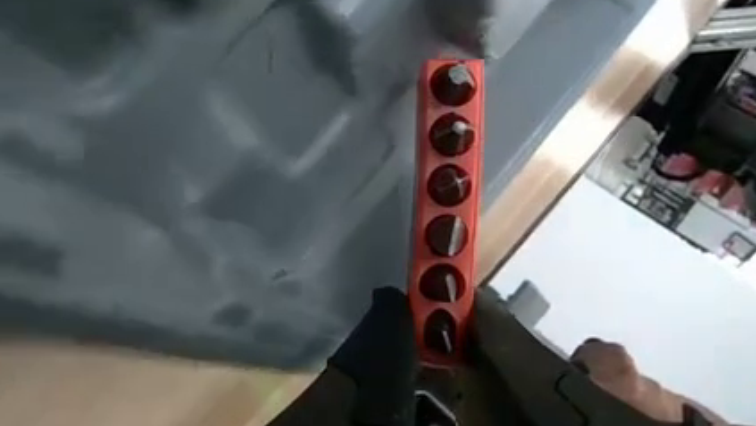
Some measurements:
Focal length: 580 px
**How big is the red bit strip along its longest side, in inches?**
1.9

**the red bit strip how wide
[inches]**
0.4

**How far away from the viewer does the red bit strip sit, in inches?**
3.8

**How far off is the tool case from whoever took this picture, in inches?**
2.5

